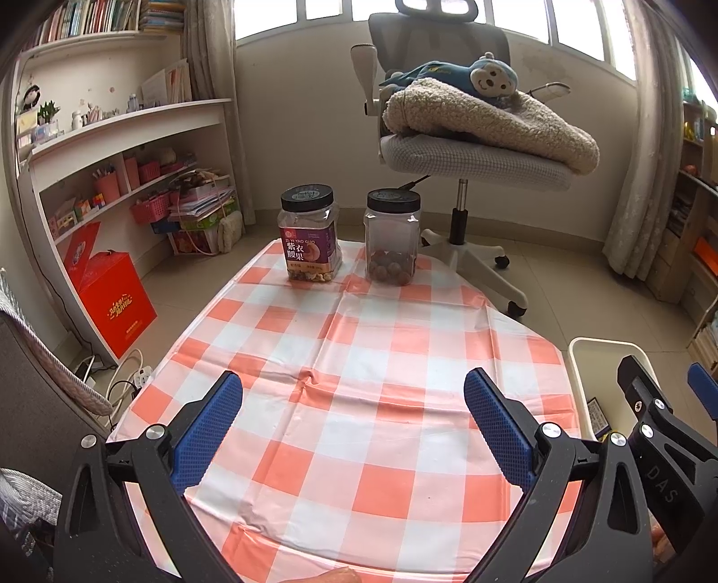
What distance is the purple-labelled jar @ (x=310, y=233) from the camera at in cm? Roughly 45.8 centimeters
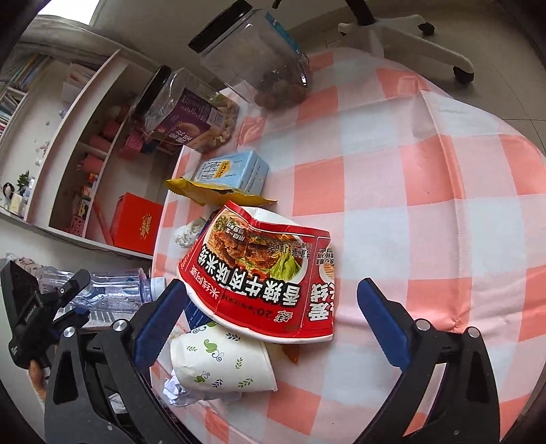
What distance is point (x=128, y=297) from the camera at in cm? Roughly 18.8 centimeters
